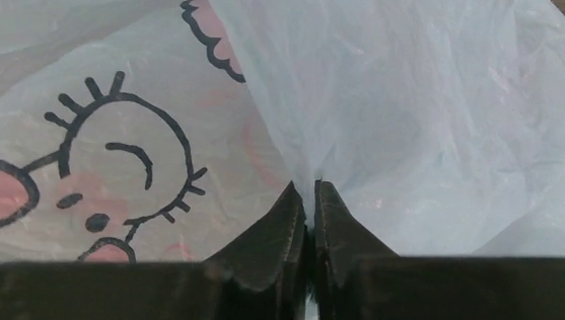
- How far is the point at (x=49, y=129) from where the picture was taken, in cm? No need to be exact.
- 30 cm
- Please report the distance between the lens and the point at (x=246, y=16). Give it in cm. No need to be exact.
- 24 cm
- Which is closer to the camera if you compare the point at (x=303, y=91) and the point at (x=347, y=230)?
- the point at (x=347, y=230)
- Checking: how far is the point at (x=242, y=253) from my camera right now, in cm? No need to be exact.
- 9 cm
- How far is the point at (x=380, y=110) from me, looking through this camera, in cm? No need to be exact.
- 25 cm
- Compute the depth of the point at (x=373, y=38) in camera coordinates. Give it in cm. No need to be exact.
- 25 cm
- How much distance lies between the point at (x=242, y=253) and the point at (x=303, y=91), point to point, in cm? No need to be exact.
- 17 cm
